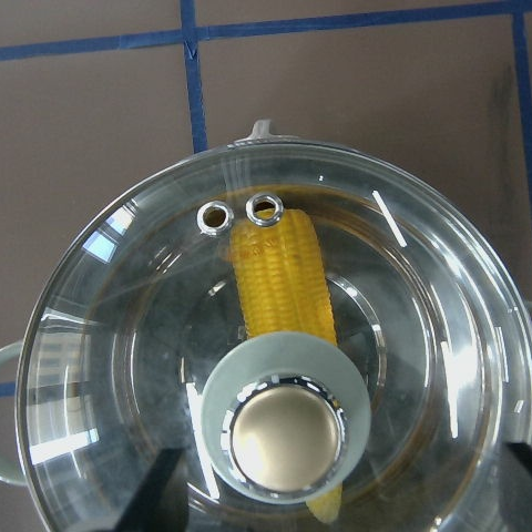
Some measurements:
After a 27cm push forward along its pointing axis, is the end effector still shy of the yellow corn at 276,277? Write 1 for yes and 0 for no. 0
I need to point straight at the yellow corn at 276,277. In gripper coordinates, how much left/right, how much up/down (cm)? left: 2.6cm / up: 4.2cm
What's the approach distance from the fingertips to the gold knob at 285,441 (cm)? about 1.7cm
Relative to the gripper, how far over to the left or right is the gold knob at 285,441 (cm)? left: 1.7cm
